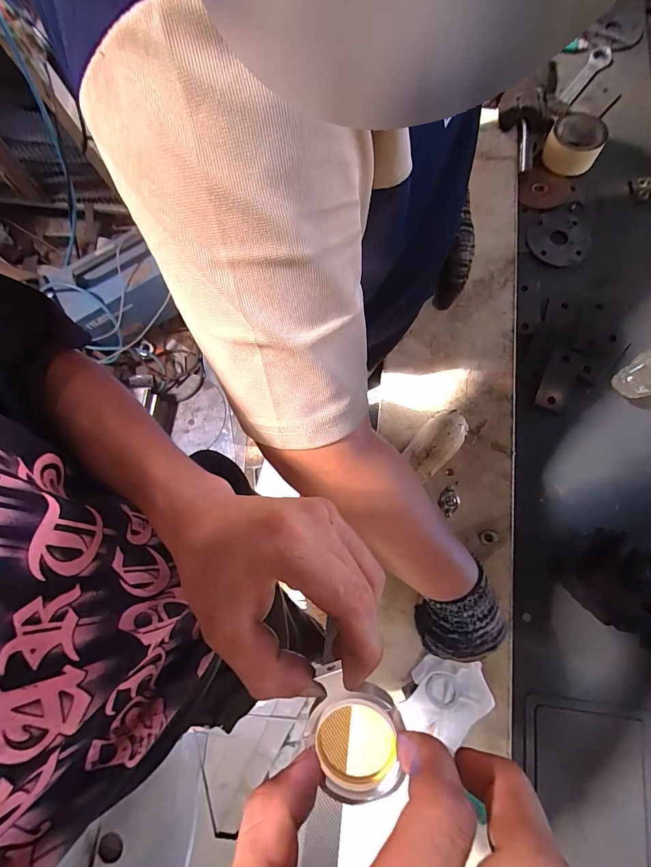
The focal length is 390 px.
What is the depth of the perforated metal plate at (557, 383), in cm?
62.4
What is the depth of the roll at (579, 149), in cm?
70.2
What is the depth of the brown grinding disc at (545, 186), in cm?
71.4
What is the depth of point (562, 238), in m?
0.682
